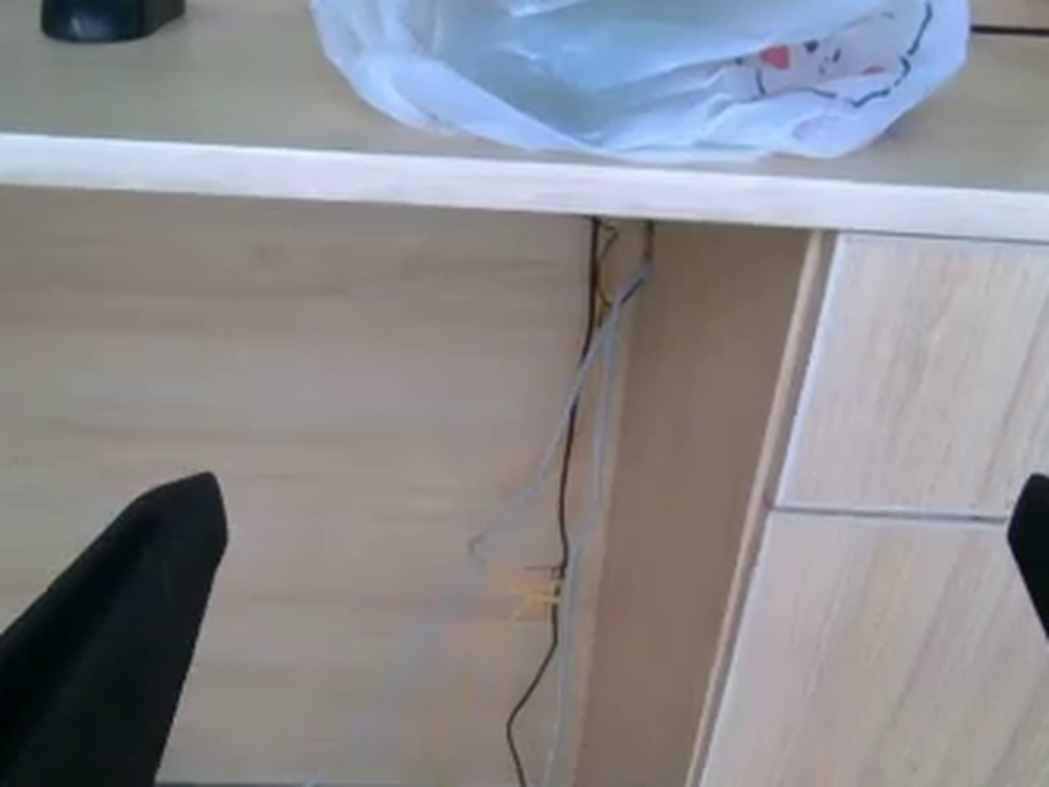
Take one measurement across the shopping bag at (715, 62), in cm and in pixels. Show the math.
True span ≈ 23.9 cm
Edge pixels: (332, 62), (962, 62)
Span in the image = 962 - 332 = 630 px
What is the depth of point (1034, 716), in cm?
52.4
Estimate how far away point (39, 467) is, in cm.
94.9
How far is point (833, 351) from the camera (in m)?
0.40
